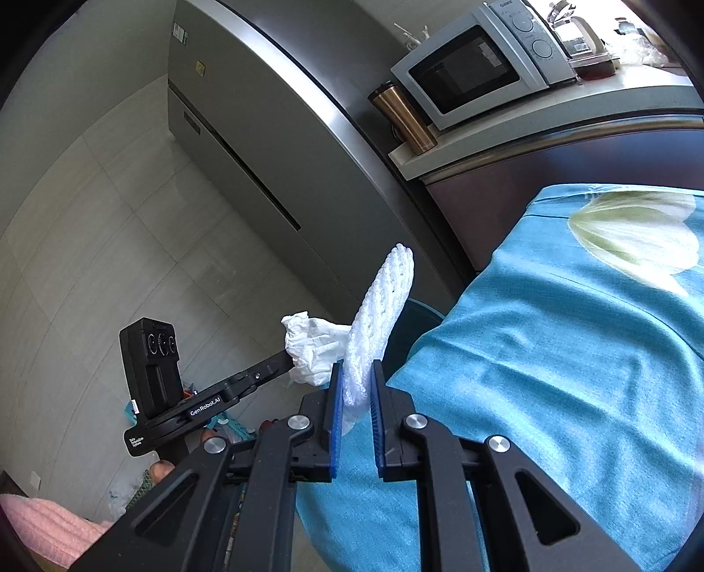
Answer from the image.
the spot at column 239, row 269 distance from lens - 1.295 metres
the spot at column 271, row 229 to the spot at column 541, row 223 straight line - 1.118 metres
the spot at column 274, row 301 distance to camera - 1.398 metres
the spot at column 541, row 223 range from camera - 0.234 metres
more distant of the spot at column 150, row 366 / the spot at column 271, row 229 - the spot at column 271, row 229
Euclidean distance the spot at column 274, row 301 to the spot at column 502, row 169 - 1.230 metres
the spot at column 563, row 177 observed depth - 0.346 metres
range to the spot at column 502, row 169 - 0.433 metres
